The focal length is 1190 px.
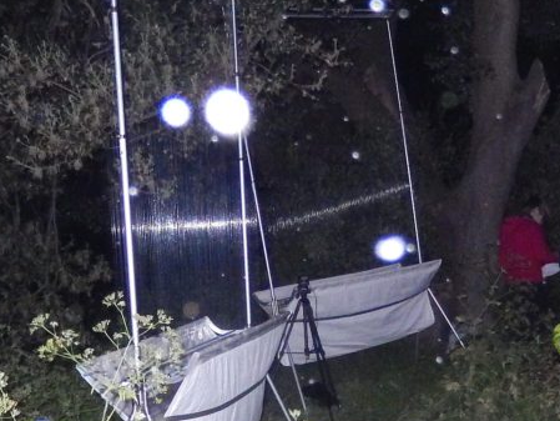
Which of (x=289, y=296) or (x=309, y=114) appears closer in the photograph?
(x=289, y=296)

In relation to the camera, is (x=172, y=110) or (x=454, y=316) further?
(x=454, y=316)

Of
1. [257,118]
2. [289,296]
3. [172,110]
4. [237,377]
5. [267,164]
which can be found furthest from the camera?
[267,164]

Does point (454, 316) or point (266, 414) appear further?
point (454, 316)

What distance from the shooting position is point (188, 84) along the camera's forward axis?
7487 millimetres

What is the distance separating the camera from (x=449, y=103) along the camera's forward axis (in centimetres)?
1311

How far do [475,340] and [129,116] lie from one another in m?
3.00

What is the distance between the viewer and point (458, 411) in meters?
7.84

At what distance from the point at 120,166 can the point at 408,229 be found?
7.03 m

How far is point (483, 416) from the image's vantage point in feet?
24.6

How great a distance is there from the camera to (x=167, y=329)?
15.8ft

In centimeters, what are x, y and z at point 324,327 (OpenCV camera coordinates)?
(34, 89, 904)

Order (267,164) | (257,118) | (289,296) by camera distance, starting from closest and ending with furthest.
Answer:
(289,296) < (257,118) < (267,164)

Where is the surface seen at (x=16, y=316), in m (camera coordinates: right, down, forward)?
(-1.83, 0.74, 8.48)

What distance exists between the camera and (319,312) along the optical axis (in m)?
8.74

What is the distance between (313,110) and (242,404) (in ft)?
22.1

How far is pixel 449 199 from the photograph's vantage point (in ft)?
37.8

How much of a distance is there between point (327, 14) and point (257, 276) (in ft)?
7.14

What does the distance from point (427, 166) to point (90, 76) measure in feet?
16.4

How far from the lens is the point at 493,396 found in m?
7.50

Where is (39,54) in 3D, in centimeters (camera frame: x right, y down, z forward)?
(-159, -104, 808)

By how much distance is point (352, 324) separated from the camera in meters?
9.14

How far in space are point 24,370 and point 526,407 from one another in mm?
3164
